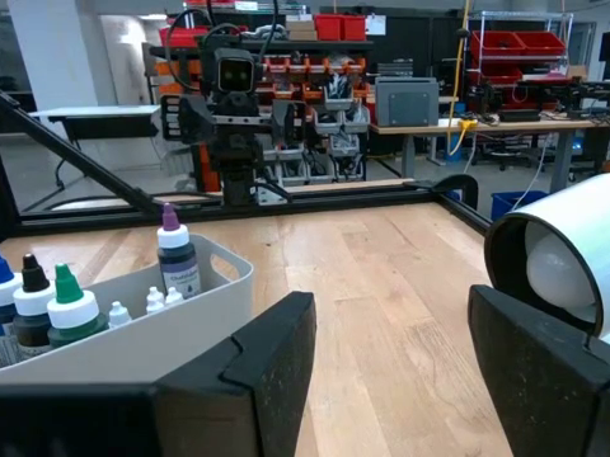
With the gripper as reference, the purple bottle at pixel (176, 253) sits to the left.
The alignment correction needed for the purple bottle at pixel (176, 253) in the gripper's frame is 169 mm to the left and 91 mm down.
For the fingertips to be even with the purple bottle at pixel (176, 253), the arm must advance 235 mm.
